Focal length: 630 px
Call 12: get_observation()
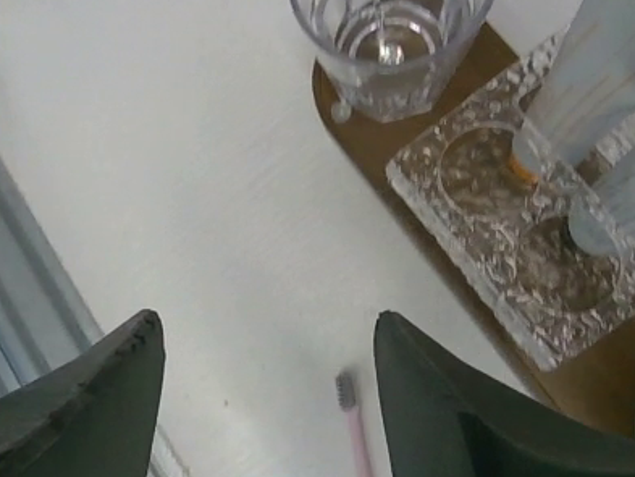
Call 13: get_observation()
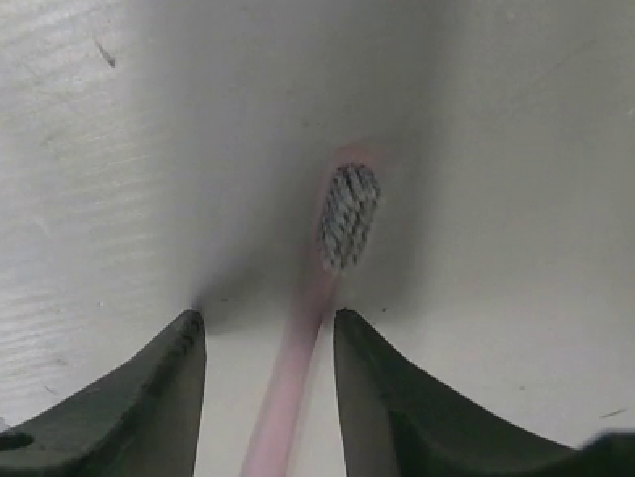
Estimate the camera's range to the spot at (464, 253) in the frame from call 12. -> 24.4 centimeters.
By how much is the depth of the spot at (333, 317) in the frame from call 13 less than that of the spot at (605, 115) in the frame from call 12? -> 5.9 centimeters.
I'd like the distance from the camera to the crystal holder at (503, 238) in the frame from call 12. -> 24.2 centimeters.
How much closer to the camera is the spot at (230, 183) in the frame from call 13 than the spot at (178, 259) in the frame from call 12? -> 23.9 centimeters.
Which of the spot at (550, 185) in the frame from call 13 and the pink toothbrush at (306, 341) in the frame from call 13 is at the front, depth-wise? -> The spot at (550, 185) in the frame from call 13.
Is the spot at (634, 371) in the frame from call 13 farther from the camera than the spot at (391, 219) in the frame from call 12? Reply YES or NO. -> NO.
